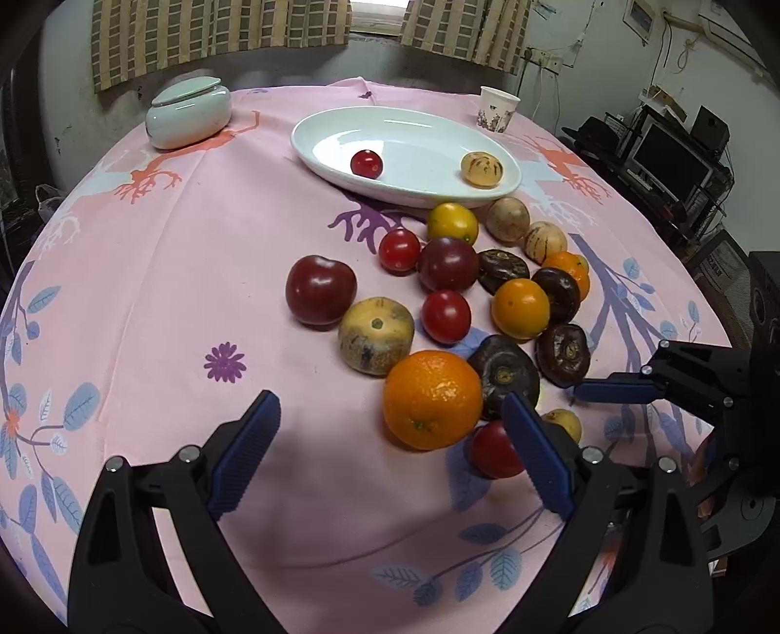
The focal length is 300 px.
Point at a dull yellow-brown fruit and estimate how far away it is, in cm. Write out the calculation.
Pixel: (376, 335)
Opposite edges: (362, 373), (387, 298)
Size in pixels = √((387 - 362)² + (373 - 298)²) = 79 px
True size ≈ 4.1 cm
Distance from the camera = focal length · true size / size in pixels = 300 · 4.1 / 79 = 15.6 cm
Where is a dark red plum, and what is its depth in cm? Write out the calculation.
Pixel: (320, 288)
Opposite edges: (310, 327), (329, 259)
Size in pixels = √((329 - 310)² + (327 - 259)²) = 71 px
True size ≈ 3.9 cm
Distance from the camera = focal length · true size / size in pixels = 300 · 3.9 / 71 = 16.5 cm
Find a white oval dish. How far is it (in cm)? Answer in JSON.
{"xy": [312, 141], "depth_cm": 29.0}
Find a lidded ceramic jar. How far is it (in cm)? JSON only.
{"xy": [188, 113], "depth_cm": 26.4}
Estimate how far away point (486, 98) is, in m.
0.395
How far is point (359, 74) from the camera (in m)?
0.819
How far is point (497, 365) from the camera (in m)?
0.151
